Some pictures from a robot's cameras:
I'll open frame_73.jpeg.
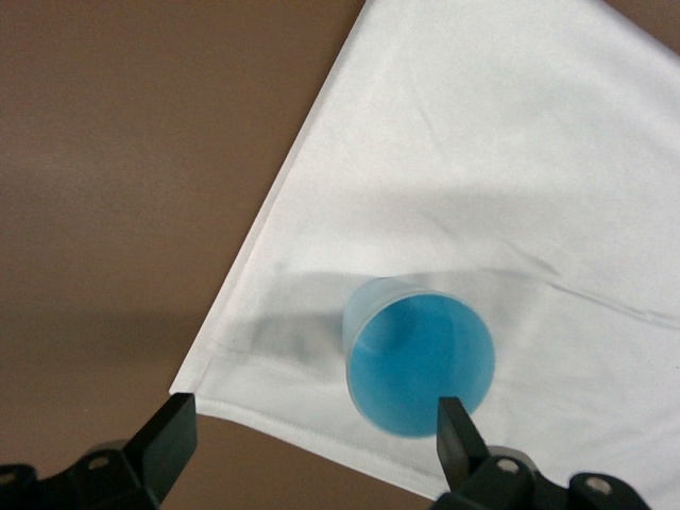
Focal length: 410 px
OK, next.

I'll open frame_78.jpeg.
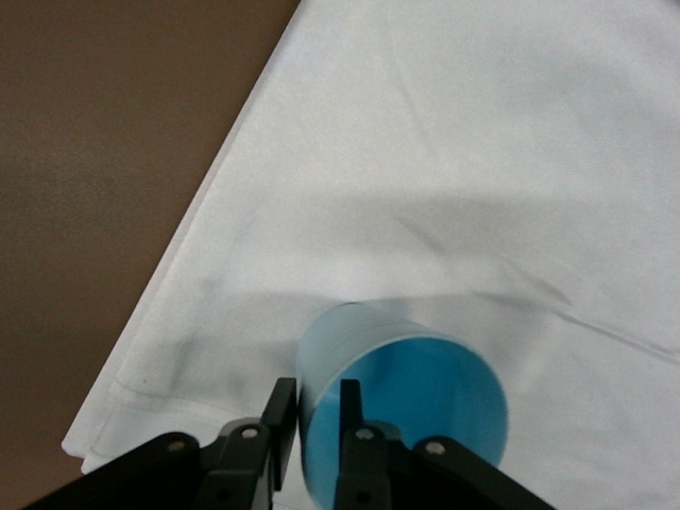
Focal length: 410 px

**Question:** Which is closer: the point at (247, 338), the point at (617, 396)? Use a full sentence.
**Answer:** Of the point at (247, 338) and the point at (617, 396), the lower depth value goes to the point at (247, 338).

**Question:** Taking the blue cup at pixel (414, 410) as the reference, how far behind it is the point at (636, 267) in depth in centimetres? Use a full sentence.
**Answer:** From the camera, the point at (636, 267) is more distant than the blue cup at pixel (414, 410) by 4.8 cm.

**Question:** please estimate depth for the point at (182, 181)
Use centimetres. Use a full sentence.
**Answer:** The depth at the point at (182, 181) is 20.0 cm.

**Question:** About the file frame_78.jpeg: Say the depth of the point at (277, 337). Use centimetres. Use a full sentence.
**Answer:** In camera coordinates, the point at (277, 337) has a depth of 21.4 cm.

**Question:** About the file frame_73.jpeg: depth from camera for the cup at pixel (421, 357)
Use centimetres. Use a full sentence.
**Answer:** The cup at pixel (421, 357) sits 26.3 cm from the camera.

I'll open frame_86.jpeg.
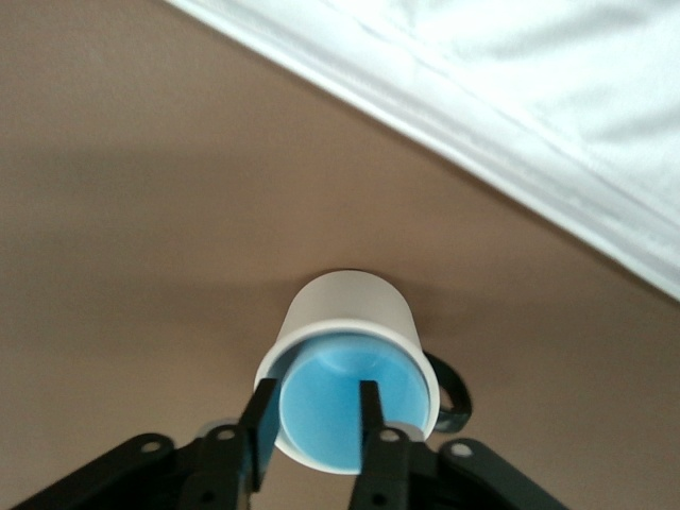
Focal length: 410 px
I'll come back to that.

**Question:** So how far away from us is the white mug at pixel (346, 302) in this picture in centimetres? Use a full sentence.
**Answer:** The white mug at pixel (346, 302) lies at roughly 22.1 cm from the camera.

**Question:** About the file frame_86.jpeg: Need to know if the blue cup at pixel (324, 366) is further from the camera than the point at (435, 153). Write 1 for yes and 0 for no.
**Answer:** 0

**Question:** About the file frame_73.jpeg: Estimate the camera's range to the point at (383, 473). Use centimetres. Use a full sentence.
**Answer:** The distance from the camera to the point at (383, 473) is 29.5 cm.

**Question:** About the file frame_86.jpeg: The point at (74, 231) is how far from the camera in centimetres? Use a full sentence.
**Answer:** The range from the camera to the point at (74, 231) is 27.9 cm.

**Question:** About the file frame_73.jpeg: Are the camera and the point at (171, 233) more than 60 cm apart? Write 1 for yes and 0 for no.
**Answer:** 0

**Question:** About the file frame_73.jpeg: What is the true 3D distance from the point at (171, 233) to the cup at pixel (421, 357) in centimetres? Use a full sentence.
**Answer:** Measured in 3D, the distance from the point at (171, 233) to the cup at pixel (421, 357) is 17.7 cm.

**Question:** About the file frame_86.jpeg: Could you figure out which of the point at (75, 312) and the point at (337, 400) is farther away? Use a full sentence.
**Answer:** Of the point at (75, 312) and the point at (337, 400), the more distant from the viewpoint is the point at (75, 312).

